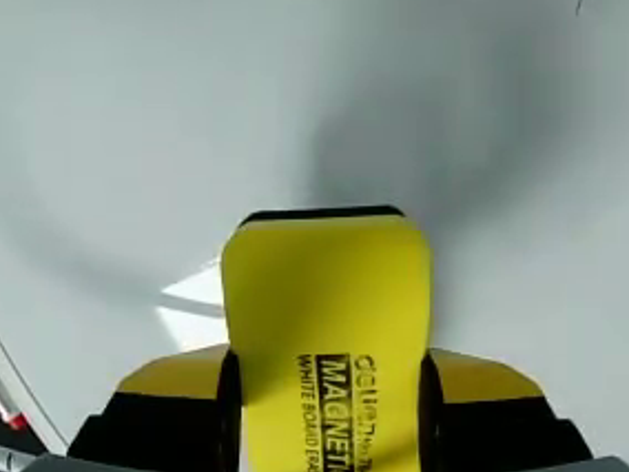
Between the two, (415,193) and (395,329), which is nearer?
(395,329)

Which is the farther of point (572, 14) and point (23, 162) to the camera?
point (23, 162)

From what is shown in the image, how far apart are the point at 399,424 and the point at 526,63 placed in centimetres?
14.5

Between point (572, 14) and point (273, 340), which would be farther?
point (572, 14)

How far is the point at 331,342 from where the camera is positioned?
0.335 ft

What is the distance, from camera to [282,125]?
0.177 metres

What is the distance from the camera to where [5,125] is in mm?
183

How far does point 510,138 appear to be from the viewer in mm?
173

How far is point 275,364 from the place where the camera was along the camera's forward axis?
105 mm

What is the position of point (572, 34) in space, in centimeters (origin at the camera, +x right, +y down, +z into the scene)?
(11.0, -8.1, 16.1)

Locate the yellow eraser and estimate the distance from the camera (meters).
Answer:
[324, 355], 0.103 meters

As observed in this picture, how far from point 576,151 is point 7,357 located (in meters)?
0.298

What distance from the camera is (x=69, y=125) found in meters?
0.181

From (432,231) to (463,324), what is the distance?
44 millimetres

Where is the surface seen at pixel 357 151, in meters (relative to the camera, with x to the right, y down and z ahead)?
(0.017, -0.032, 0.177)

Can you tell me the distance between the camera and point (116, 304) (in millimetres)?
197

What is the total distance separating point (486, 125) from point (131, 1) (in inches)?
6.17

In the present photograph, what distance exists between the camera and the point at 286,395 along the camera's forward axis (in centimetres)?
10.6
